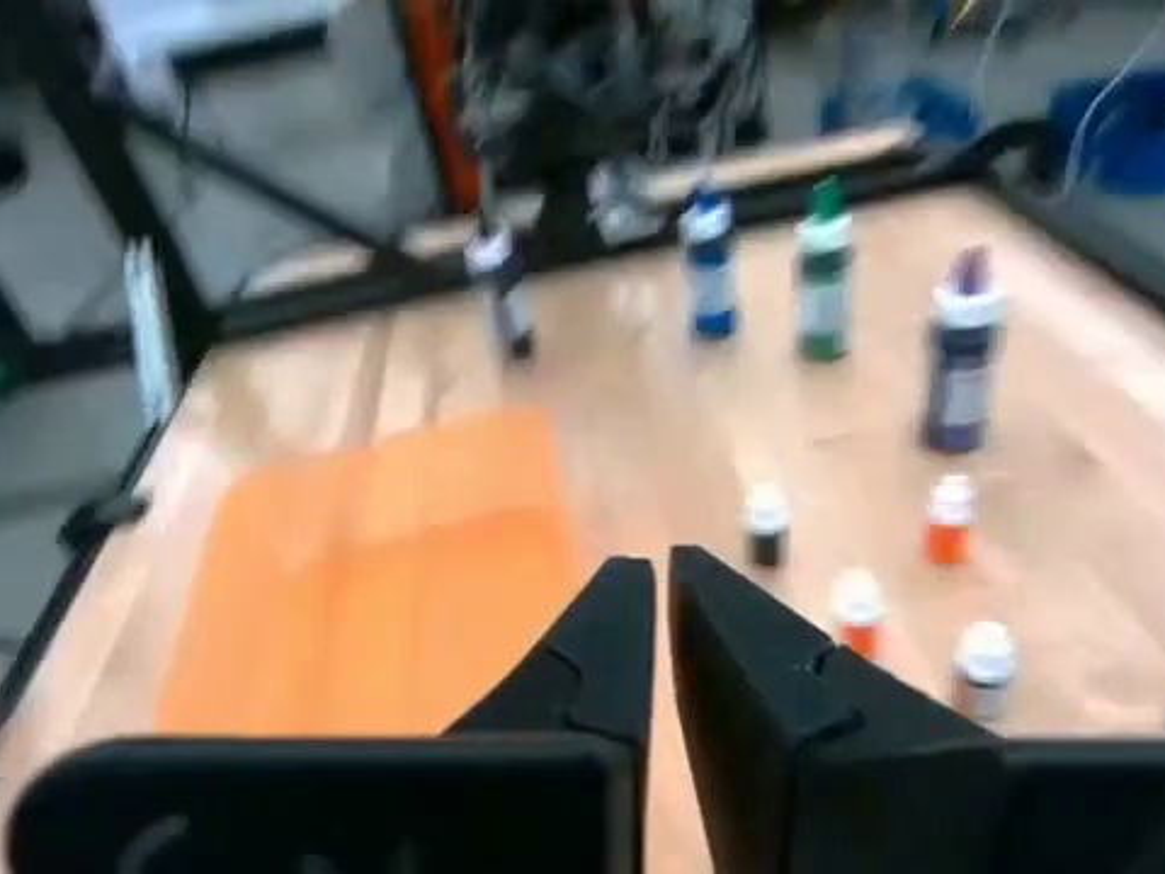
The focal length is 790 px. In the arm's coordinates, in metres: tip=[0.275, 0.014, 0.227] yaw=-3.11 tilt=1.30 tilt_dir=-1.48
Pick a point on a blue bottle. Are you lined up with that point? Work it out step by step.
Blue bottle: at (972, 302)
Where the gripper would land if lowered vertically: below the image
Gap right in the image ≈ 0.160 m
Gap up in the image ≈ 0.281 m
Image right, in the arm's axes = (cos(yaw), sin(yaw)) = (cos(-3.11), sin(-3.11)) = (-1.000, -0.032)
Image up, in the arm's axes = (-sin(yaw), cos(yaw)) = (0.032, -1.000)
Move = gap right × image right + gap up × image up = 0.160 × (-1.000, -0.032) + 0.281 × (0.032, -1.000) = (-0.151, -0.286) m
New position = tip + move = (0.275, 0.014) + (-0.151, -0.286) = (0.124, -0.272) m
Length of the move = √((-0.151)² + (-0.286)²) = 0.323 m
Lined up (within 0.02 m)? 0.323 ≥ 0.02, so no
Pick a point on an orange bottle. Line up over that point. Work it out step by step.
Orange bottle: at (950, 518)
Where the gripper would land if lowered vertically: below the image
Gap right in the image ≈ 0.123 m
Gap up in the image ≈ 0.199 m
Image right, in the arm's axes = (cos(yaw), sin(yaw)) = (cos(-3.11), sin(-3.11)) = (-1.000, -0.032)
Image up, in the arm's axes = (-sin(yaw), cos(yaw)) = (0.032, -1.000)
Move = gap right × image right + gap up × image up = 0.123 × (-1.000, -0.032) + 0.199 × (0.032, -1.000) = (-0.117, -0.203) m
New position = tip + move = (0.275, 0.014) + (-0.117, -0.203) = (0.158, -0.189) m
Length of the move = √((-0.117)² + (-0.203)²) = 0.234 m
Lined up to begin with (within 0.02 m)? 0.234 ≥ 0.02, so no
